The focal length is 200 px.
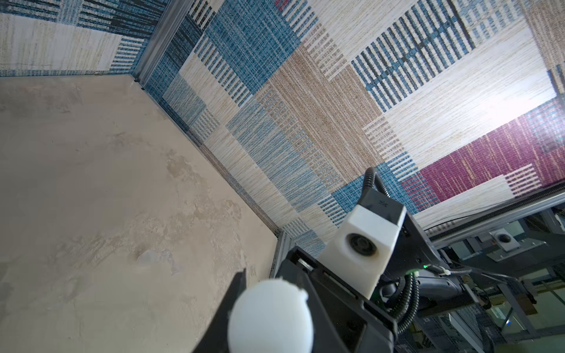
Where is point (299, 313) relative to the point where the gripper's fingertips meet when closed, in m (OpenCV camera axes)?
(0.009, -0.013, -0.038)

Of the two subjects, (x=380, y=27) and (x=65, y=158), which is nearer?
(x=65, y=158)

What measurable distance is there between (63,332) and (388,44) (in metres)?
0.783

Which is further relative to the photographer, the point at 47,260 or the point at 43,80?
the point at 43,80

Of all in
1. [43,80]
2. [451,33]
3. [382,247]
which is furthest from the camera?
[451,33]

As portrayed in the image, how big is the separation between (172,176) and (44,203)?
23.7cm

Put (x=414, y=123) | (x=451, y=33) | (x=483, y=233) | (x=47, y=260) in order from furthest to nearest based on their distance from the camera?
(x=483, y=233)
(x=414, y=123)
(x=451, y=33)
(x=47, y=260)

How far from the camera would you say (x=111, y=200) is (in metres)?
0.393

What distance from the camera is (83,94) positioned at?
0.464 meters

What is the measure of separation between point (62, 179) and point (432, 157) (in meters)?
0.860

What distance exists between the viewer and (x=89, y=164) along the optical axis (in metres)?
0.399

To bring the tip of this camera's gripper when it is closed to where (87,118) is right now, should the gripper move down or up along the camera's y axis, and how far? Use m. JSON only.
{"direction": "up", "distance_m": 0.158}

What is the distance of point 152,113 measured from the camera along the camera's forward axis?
59.6 centimetres

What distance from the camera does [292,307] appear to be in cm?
5.6

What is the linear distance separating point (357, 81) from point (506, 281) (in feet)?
1.852

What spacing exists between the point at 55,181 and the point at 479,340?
1177 millimetres

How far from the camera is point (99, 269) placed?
0.329 metres

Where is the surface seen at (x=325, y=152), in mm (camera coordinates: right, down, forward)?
(173, -54, 629)

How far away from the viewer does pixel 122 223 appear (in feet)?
1.272

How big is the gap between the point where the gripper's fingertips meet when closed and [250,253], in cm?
54.0

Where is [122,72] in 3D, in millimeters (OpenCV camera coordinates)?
(-454, -280, 607)

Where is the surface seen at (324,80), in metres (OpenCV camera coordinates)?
(0.146, -0.234, 0.548)

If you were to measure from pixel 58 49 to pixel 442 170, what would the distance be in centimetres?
99.4

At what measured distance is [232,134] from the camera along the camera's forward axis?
685mm

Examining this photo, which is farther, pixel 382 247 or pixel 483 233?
pixel 483 233

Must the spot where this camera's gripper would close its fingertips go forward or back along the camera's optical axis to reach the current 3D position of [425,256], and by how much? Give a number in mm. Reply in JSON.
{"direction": "forward", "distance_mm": 101}

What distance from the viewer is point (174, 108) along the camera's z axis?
0.698 metres
